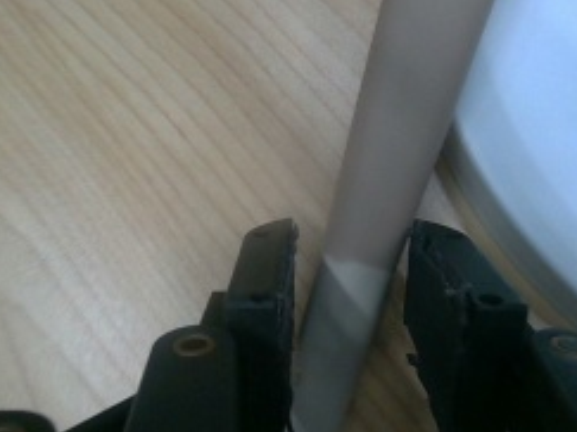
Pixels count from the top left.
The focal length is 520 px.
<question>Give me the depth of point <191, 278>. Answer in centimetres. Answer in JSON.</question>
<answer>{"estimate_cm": 12.0}</answer>
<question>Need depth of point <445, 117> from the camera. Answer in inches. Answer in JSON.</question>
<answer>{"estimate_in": 3.3}</answer>
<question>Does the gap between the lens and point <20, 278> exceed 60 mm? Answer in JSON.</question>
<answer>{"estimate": true}</answer>
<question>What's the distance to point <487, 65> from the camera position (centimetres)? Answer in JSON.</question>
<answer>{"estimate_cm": 12.0}</answer>
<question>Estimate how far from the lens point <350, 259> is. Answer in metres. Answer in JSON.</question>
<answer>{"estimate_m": 0.090}</answer>
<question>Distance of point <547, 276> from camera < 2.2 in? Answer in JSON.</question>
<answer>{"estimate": false}</answer>
